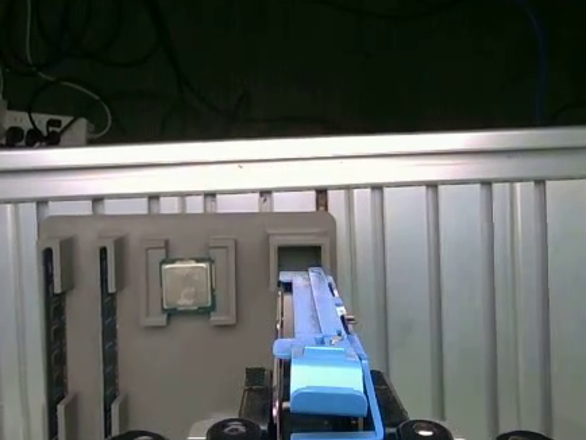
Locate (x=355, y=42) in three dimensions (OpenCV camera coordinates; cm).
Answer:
(14.2, -40.4, 119.0)

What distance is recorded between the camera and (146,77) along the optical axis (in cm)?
118.8

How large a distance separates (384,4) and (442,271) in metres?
0.957

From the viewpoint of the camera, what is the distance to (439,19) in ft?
3.909

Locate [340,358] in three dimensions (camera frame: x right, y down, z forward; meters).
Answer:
(0.013, 0.036, 0.144)

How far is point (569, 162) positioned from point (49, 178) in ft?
1.234

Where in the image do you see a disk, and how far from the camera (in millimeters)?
[319, 348], 150 millimeters

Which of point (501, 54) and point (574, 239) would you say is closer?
point (574, 239)

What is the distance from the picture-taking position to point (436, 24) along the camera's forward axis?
1193 mm

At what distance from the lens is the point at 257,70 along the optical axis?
1189 mm

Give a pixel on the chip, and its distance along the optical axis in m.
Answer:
[184, 285], 0.366 m

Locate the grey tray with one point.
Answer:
(182, 397)

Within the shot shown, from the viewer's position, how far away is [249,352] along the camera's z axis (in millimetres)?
383

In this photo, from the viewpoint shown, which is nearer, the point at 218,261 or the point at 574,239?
the point at 218,261

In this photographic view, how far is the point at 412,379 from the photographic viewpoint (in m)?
0.397

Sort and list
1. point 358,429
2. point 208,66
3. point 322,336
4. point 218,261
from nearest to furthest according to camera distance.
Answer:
point 358,429, point 322,336, point 218,261, point 208,66

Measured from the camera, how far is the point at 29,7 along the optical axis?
1.174m

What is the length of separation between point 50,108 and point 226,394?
1.022 m

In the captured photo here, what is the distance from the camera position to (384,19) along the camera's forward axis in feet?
3.895

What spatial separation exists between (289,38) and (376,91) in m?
0.229
